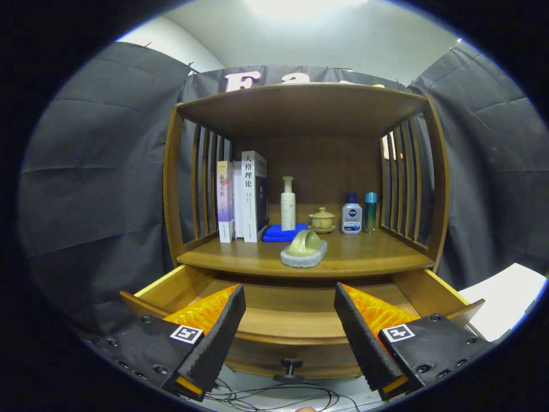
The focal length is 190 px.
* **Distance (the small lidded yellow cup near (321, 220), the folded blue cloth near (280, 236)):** 13.6 centimeters
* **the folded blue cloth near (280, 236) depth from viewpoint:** 47.5 centimeters
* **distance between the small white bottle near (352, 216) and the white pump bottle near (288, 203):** 19.3 centimeters
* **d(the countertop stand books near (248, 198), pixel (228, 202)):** 5.3 centimeters
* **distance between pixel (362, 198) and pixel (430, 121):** 39.9 centimeters
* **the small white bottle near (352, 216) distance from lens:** 51.3 centimeters
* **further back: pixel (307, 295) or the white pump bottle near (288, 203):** the white pump bottle near (288, 203)
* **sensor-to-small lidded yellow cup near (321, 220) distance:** 52.5 centimeters
